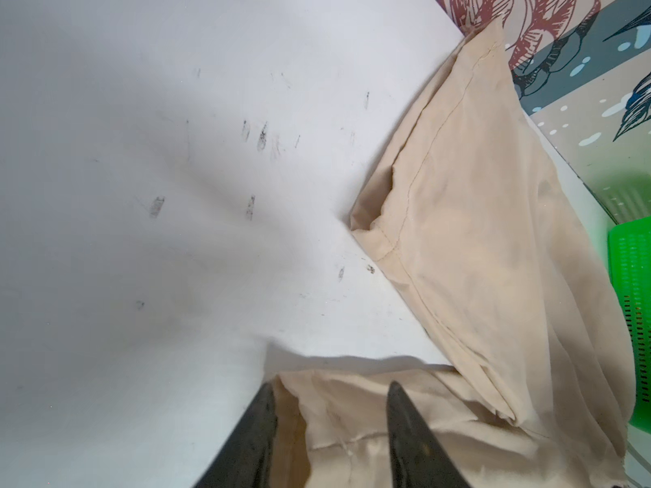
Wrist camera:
Question: Under 20 cm from the camera, pixel (53, 192)?
Answer: Yes

Question: Under 10 cm from the camera, pixel (354, 76)?
Answer: No

Question: Under 10 cm from the camera, pixel (418, 211)?
Answer: No

Question: Under 9 cm from the camera, pixel (305, 110)?
Answer: No

Question: Under 7 cm from the camera, pixel (38, 151)?
Answer: No

